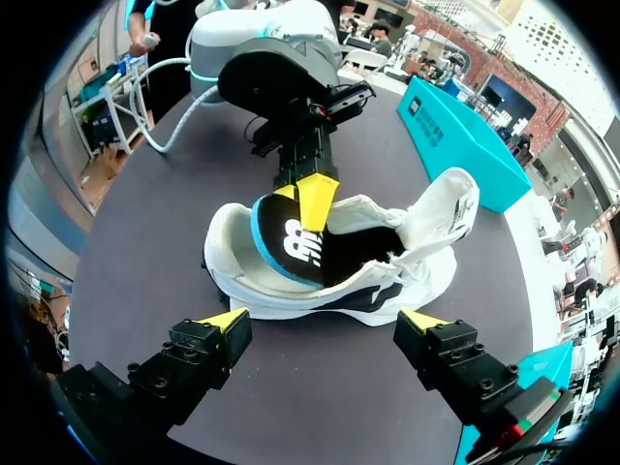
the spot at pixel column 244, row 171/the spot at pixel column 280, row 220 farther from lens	The spot at pixel column 244, row 171
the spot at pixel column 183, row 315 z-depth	18 cm
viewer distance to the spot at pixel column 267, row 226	12 cm
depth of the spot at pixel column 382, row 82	295 cm
